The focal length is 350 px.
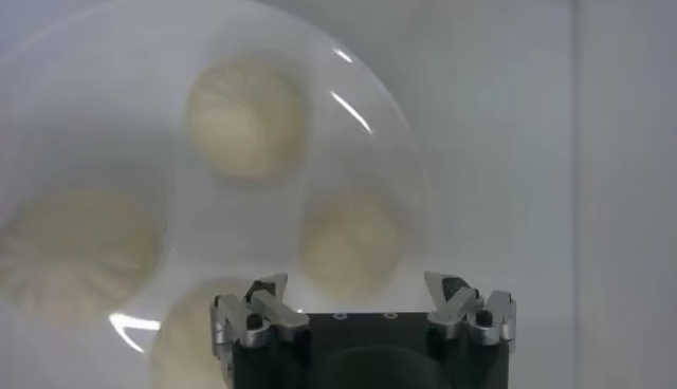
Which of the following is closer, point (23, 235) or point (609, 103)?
point (23, 235)

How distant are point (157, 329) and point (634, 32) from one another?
1.579 ft

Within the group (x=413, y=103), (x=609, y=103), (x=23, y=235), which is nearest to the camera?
(x=23, y=235)

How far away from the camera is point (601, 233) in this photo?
0.349 m

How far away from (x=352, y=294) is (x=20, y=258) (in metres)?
0.214

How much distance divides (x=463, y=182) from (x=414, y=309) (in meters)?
0.123

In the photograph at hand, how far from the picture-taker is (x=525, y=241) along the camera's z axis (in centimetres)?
34.1

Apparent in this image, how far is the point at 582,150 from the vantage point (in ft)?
1.198

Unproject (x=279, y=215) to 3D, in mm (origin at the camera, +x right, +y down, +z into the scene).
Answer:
(-45, 10, 257)

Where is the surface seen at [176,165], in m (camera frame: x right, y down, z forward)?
(-0.112, -0.024, 0.235)

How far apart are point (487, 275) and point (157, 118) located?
0.993 ft

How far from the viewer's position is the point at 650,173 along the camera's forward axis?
312 mm

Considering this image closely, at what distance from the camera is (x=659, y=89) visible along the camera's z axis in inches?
12.14

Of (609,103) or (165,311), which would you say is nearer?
(165,311)

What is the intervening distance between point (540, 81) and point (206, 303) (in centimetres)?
37.0

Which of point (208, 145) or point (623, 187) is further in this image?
point (623, 187)

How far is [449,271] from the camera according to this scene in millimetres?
310

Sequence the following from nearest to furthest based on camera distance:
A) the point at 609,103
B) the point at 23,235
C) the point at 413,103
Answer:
1. the point at 23,235
2. the point at 413,103
3. the point at 609,103

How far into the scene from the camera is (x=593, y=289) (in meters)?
0.354

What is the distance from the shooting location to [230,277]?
0.246m

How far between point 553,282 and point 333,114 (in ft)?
0.929

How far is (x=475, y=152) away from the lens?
324 mm

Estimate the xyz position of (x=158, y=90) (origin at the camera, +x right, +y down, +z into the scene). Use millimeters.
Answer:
(-121, -73, 229)
